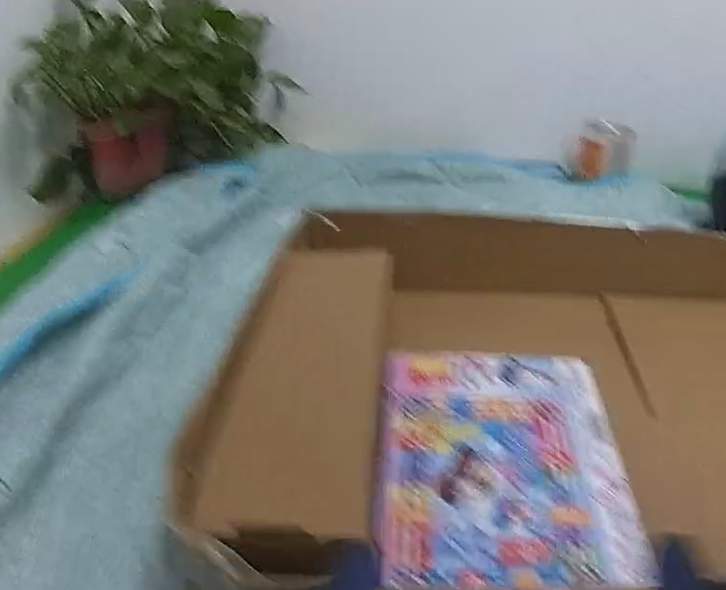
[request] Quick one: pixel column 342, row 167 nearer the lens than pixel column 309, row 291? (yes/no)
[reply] no
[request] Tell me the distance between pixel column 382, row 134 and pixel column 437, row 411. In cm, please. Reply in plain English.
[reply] Around 73.8 centimeters, point to point.
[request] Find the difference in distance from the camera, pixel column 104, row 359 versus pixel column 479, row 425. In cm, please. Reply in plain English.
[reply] Just about 11.9 centimeters.
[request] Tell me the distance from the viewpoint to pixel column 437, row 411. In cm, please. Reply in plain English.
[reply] I'd estimate 32.4 centimeters.
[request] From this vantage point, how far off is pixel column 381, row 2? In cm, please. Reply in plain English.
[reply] Its depth is about 87.6 centimeters.
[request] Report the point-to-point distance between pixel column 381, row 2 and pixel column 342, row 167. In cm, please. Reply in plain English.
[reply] Just about 29.1 centimeters.
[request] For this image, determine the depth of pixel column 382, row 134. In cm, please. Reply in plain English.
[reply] Pixel column 382, row 134 sits about 97.9 centimeters away.
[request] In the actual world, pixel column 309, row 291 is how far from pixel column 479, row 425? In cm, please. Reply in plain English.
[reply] About 14.9 centimeters, straight-line.
